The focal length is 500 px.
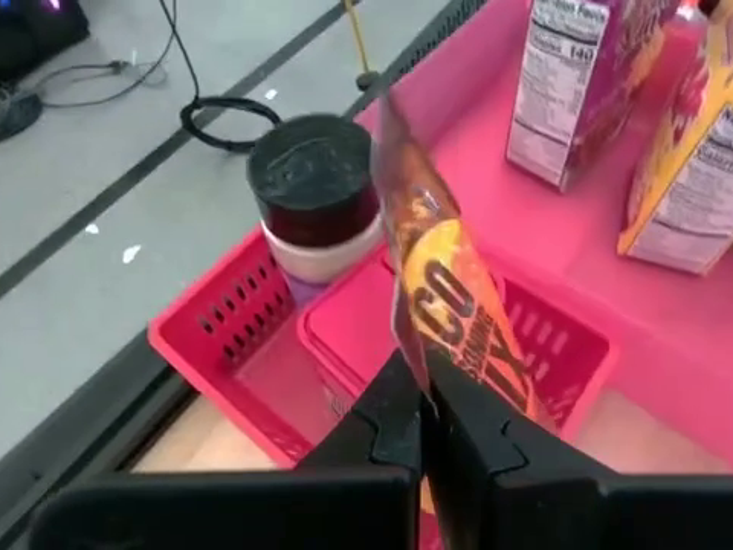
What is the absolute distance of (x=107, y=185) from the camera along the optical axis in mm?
1496

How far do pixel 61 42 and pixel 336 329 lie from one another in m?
2.273

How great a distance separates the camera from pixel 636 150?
0.300m

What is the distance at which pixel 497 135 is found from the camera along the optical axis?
31.6 cm

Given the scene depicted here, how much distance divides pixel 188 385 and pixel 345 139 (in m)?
0.143

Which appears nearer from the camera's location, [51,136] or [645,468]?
[645,468]

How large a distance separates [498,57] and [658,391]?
0.742 ft

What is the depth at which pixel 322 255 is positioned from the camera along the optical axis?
0.564 ft

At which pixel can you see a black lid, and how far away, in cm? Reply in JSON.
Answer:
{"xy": [316, 182], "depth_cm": 15.8}

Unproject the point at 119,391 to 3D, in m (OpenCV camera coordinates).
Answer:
(-0.116, 0.055, 0.232)

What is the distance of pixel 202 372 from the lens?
20.1cm

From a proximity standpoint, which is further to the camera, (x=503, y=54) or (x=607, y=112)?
(x=503, y=54)

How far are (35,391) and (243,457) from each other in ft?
3.954

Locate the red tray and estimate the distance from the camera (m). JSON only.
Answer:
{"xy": [223, 327], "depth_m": 0.226}

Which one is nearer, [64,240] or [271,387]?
[271,387]

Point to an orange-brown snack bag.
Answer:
[454,298]

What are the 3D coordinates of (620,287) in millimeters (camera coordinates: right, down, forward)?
(132, 7, 254)

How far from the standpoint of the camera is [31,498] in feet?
0.679

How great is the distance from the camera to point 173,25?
6.219 ft

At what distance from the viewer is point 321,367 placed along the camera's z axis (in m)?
0.160
